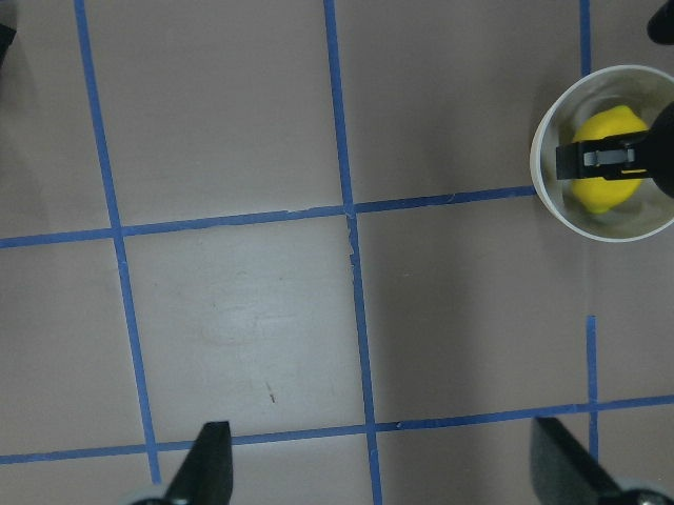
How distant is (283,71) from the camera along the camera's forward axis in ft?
1.55

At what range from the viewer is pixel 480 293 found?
505 millimetres

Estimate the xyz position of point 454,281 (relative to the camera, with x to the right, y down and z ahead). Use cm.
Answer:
(11.8, 2.8, 50.3)

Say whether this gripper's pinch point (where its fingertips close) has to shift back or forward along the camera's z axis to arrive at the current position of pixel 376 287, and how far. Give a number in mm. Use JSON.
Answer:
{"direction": "forward", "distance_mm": 344}

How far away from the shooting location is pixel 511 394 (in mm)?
522

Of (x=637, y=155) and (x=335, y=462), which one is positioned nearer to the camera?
(x=637, y=155)

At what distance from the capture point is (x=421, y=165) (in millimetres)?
486

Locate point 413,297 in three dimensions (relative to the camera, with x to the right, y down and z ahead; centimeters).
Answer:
(7.6, 4.4, 50.6)

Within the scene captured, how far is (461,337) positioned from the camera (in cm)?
51.2

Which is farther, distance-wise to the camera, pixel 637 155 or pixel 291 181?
pixel 291 181

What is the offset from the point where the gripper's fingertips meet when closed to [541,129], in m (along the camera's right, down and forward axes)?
(0.157, -0.162, 0.249)

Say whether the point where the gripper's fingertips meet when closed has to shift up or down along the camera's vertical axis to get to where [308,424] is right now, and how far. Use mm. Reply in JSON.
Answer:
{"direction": "down", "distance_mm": 126}

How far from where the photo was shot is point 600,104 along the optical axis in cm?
46.9

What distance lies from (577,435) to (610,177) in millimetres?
323

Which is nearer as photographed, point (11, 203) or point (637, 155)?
point (637, 155)

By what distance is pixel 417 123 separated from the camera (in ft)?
1.57

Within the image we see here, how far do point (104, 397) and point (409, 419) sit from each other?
1.072 feet

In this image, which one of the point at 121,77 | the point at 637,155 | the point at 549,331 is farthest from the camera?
the point at 549,331

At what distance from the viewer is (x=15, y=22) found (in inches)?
18.32

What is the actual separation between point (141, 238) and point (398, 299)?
0.27 meters

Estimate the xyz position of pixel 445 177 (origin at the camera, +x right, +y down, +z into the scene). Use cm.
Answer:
(10.6, -7.7, 48.7)

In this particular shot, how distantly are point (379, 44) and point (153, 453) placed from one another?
488mm

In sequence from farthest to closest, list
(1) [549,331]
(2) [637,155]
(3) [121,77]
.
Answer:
(1) [549,331] > (3) [121,77] > (2) [637,155]

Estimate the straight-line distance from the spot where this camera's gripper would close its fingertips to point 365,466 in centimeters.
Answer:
41.2

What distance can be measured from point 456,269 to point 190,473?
41.7 cm

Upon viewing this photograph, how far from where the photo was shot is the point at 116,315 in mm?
508

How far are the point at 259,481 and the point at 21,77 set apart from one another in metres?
0.48
